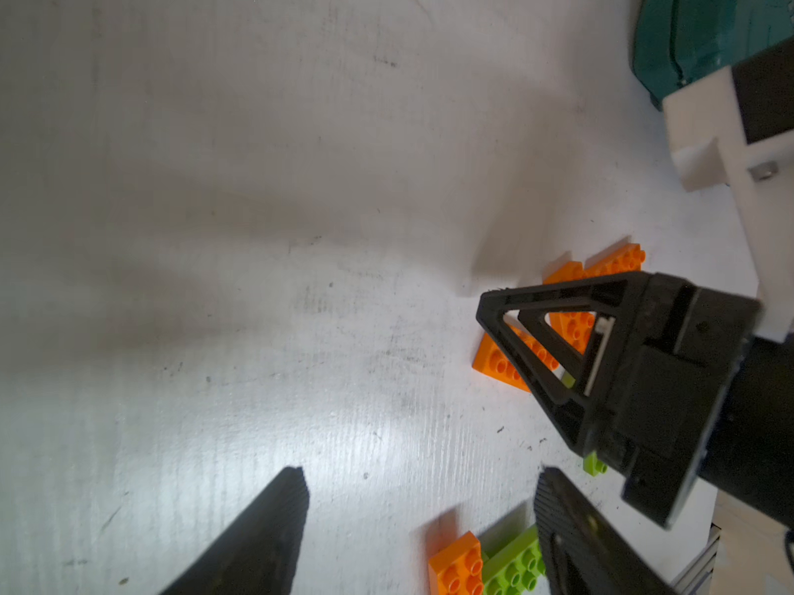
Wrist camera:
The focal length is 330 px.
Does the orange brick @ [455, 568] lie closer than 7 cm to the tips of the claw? Nope.
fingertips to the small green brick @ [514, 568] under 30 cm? Yep.
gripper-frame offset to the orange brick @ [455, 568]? Right: 1.9 cm, down: 12.5 cm, forward: 4.0 cm.
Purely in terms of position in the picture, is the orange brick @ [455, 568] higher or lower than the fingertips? Lower.
